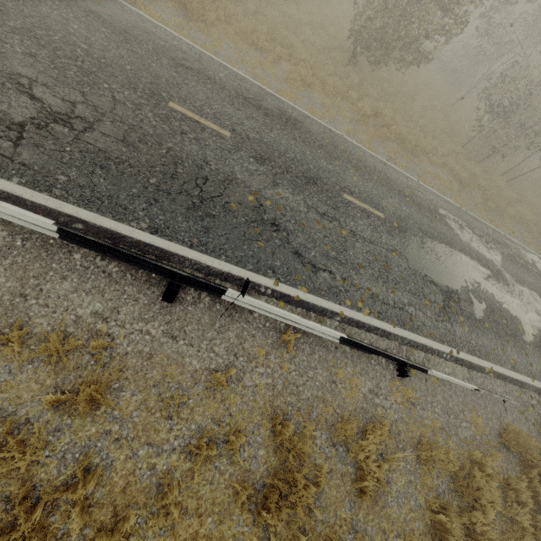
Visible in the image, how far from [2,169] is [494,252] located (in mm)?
14541

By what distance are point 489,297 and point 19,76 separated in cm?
1298

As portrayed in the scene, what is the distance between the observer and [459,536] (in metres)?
4.74

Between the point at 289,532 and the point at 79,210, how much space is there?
221 inches

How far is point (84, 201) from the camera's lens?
4379mm

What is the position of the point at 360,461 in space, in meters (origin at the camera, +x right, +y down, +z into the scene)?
(1.49, 3.15, 4.46)

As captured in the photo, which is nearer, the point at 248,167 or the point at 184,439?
the point at 184,439

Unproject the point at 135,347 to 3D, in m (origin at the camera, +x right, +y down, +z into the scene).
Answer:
(-1.93, 1.10, 3.88)

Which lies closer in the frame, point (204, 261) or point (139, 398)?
point (139, 398)

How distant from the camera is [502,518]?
5.27 meters

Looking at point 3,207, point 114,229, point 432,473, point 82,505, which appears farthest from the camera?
point 432,473

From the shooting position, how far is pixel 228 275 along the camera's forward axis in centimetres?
498

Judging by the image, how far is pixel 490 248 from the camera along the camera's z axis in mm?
10820

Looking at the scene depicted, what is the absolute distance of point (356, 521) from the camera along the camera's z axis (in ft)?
13.4

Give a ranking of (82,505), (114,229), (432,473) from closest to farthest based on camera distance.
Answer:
(82,505) < (114,229) < (432,473)

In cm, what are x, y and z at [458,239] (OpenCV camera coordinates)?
(682, -112, 980)

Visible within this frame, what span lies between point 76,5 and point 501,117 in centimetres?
1985

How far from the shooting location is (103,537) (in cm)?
284

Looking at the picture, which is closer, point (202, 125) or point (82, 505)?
point (82, 505)

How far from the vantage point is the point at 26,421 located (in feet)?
10.0

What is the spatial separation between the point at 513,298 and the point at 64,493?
41.5 ft

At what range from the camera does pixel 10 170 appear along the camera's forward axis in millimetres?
4090

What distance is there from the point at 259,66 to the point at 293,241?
784 centimetres
